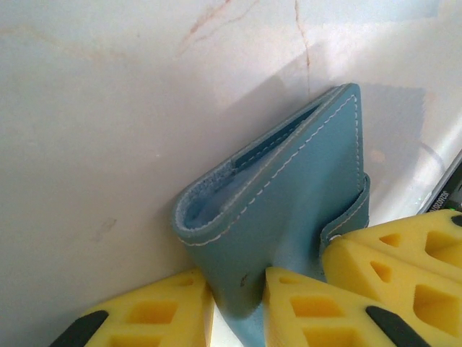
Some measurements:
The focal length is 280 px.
finger alignment to the card holder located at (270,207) ... right: 8mm, up: 32mm
